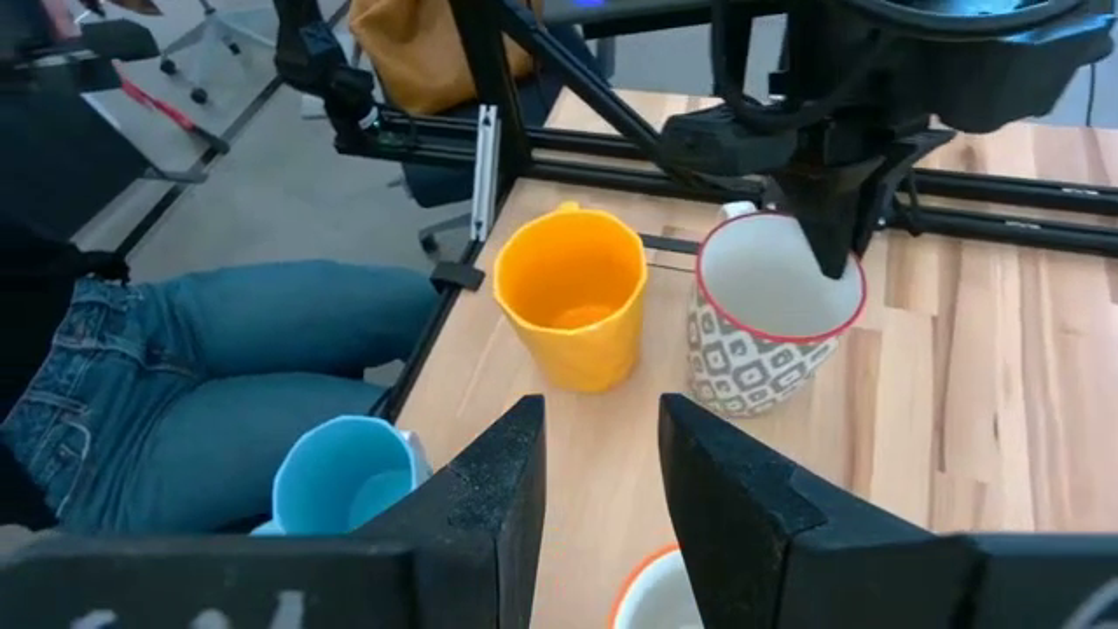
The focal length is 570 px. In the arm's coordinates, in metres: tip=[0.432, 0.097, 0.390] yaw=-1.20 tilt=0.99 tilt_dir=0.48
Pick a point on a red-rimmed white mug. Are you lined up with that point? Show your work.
Red-rimmed white mug: at (654, 605)
Going straight down, the gripper lands at: (633, 573)
Error right in the image ~ 0.007 m
Error up in the image ~ -0.010 m
Image right, in the arm's axes = (cos(yaw), sin(yaw)) = (cos(-1.20), sin(-1.20)) = (0.362, -0.932)
Image up, in the arm's axes = (-sin(yaw), cos(yaw)) = (0.932, 0.362)
Move = error right * image right + error up * image up = 0.007 * (0.362, -0.932) + (-0.010) * (0.932, 0.362) = (-0.007, -0.010) m
New position = tip + move = (0.432, 0.097) + (-0.007, -0.010) = (0.425, 0.087) m
Length of the move = sqrt((-0.007)**2 + (-0.010)**2) = 0.012 m
Lined up (within 0.02 m)? 0.012 < 0.02, so yes
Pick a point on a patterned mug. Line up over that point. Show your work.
Patterned mug: at (771, 311)
Going straight down, the gripper lands at: (633, 573)
Error right in the image ~ 0.086 m
Error up in the image ~ 0.138 m
Image right, in the arm's axes = (cos(yaw), sin(yaw)) = (cos(-1.20), sin(-1.20)) = (0.362, -0.932)
Image up, in the arm's axes = (-sin(yaw), cos(yaw)) = (0.932, 0.362)
Move = error right * image right + error up * image up = 0.086 * (0.362, -0.932) + 0.138 * (0.932, 0.362) = (0.160, -0.030) m
New position = tip + move = (0.432, 0.097) + (0.160, -0.030) = (0.592, 0.067) m
Length of the move = sqrt(0.160**2 + (-0.030)**2) = 0.163 m
Already lined up (within 0.02 m)? 0.163 >= 0.02, so no
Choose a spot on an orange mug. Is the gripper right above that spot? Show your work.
Orange mug: at (568, 269)
Going straight down, the gripper lands at: (633, 573)
Error right in the image ~ -0.028 m
Error up in the image ~ 0.191 m
Image right, in the arm's axes = (cos(yaw), sin(yaw)) = (cos(-1.20), sin(-1.20)) = (0.362, -0.932)
Image up, in the arm's axes = (-sin(yaw), cos(yaw)) = (0.932, 0.362)
Move = error right * image right + error up * image up = -0.028 * (0.362, -0.932) + 0.191 * (0.932, 0.362) = (0.168, 0.095) m
New position = tip + move = (0.432, 0.097) + (0.168, 0.095) = (0.600, 0.192) m
Length of the move = sqrt(0.168**2 + 0.095**2) = 0.193 m
Lined up (within 0.02 m)? 0.193 >= 0.02, so no
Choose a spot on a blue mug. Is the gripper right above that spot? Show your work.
Blue mug: at (355, 465)
Going straight down, the gripper lands at: (633, 573)
Error right in the image ~ -0.191 m
Error up in the image ~ 0.099 m
Image right, in the arm's axes = (cos(yaw), sin(yaw)) = (cos(-1.20), sin(-1.20)) = (0.362, -0.932)
Image up, in the arm's axes = (-sin(yaw), cos(yaw)) = (0.932, 0.362)
Move = error right * image right + error up * image up = -0.191 * (0.362, -0.932) + 0.099 * (0.932, 0.362) = (0.023, 0.214) m
New position = tip + move = (0.432, 0.097) + (0.023, 0.214) = (0.455, 0.311) m
Length of the move = sqrt(0.023**2 + 0.214**2) = 0.215 m
Lined up (within 0.02 m)? 0.215 >= 0.02, so no
